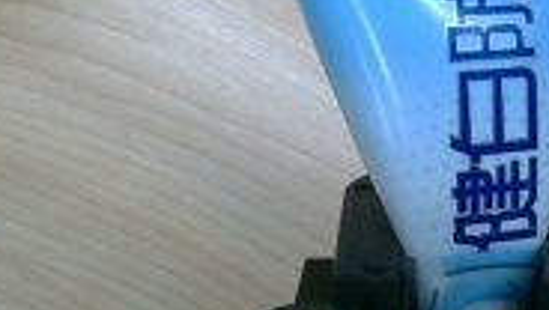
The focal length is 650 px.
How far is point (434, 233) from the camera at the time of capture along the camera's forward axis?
0.08 meters

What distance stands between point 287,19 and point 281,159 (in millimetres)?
51

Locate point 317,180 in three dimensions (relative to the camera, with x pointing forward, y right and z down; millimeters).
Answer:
(228, 16, 9)

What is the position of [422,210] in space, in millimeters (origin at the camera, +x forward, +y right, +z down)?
(75, 17, 7)

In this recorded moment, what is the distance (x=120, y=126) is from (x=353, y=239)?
0.561ft

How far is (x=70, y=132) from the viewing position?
243mm

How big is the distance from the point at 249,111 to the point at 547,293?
6.67 inches

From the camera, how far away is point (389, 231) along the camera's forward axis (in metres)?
0.08

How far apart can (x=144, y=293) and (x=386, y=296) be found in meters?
0.17

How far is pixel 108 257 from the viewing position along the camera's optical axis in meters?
0.23

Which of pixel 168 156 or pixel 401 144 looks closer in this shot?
pixel 401 144

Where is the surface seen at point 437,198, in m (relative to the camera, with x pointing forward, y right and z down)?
(0.074, 0.019, 0.005)

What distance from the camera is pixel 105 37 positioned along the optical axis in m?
0.25

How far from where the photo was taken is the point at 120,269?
23.3cm

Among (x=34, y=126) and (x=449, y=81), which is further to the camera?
(x=34, y=126)

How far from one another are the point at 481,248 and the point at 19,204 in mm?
200

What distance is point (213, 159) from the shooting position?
234 millimetres

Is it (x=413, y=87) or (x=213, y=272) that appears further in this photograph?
(x=213, y=272)

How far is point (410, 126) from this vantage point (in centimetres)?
7.1

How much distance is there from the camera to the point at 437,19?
67 mm

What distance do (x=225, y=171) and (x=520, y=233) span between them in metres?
0.17
